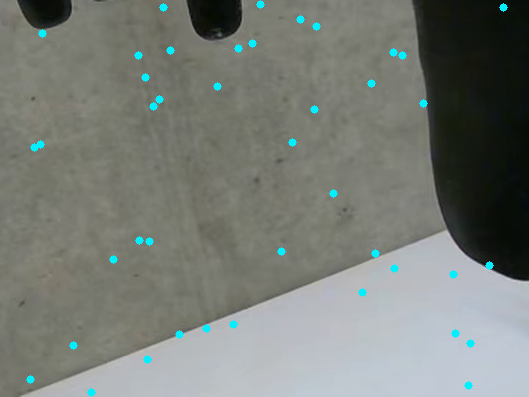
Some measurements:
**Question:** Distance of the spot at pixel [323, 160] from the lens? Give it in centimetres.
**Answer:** 76.5 cm

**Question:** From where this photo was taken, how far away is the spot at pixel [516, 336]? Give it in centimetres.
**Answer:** 54.9 cm

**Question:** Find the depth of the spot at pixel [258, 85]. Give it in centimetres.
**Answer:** 71.4 cm

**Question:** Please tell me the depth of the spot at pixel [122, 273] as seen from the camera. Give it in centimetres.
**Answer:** 67.1 cm

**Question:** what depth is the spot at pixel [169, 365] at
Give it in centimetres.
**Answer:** 64.0 cm

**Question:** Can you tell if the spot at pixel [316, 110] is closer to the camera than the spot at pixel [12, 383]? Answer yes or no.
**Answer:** No

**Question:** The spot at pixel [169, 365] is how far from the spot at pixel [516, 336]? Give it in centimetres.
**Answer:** 34.6 cm

